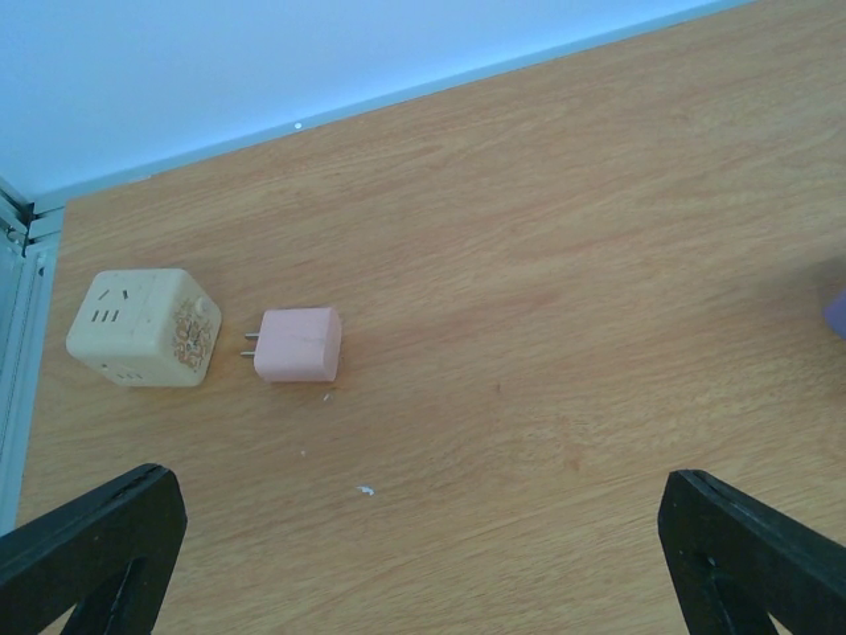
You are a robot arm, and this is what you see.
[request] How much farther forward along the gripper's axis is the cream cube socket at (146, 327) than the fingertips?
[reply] 17.4 centimetres
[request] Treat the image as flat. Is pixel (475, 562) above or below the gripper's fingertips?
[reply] below
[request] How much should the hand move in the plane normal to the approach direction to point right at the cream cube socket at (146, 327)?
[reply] 15.1 centimetres to the left / 5.6 centimetres down
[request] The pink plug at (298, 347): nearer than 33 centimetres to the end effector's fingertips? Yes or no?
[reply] yes
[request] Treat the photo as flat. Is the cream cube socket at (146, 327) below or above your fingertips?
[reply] above
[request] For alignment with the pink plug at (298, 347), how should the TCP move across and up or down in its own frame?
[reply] 7.2 centimetres to the left / 7.4 centimetres down
